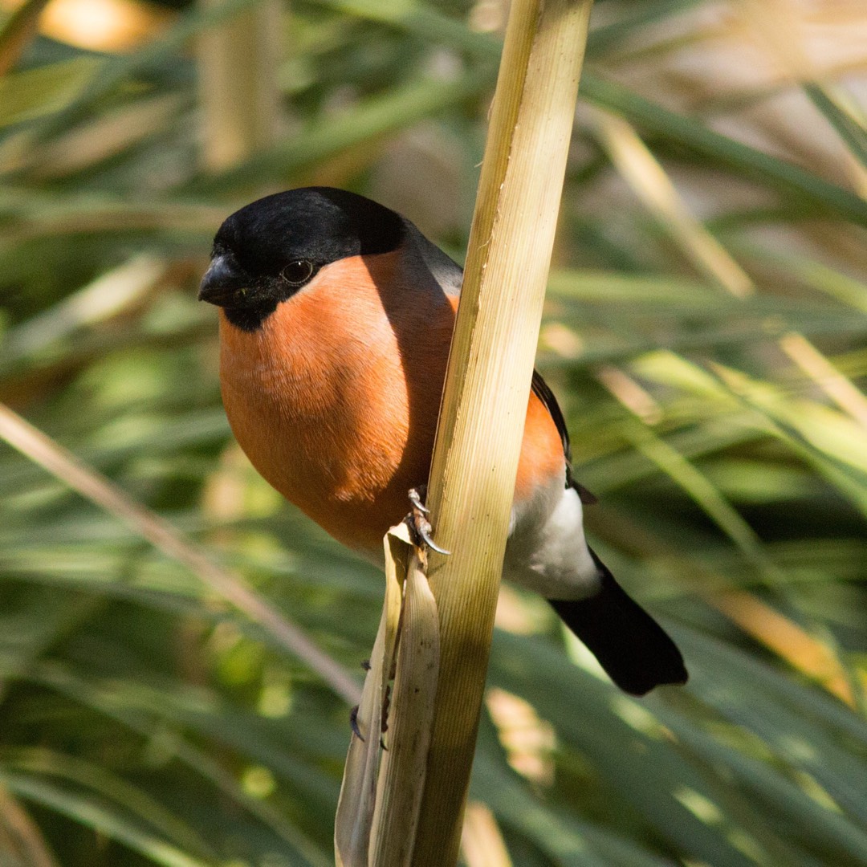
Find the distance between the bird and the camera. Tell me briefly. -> Seen from the camera, the bird lies at a depth of 34.3 centimetres.
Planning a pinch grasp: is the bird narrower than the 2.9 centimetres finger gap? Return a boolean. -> False
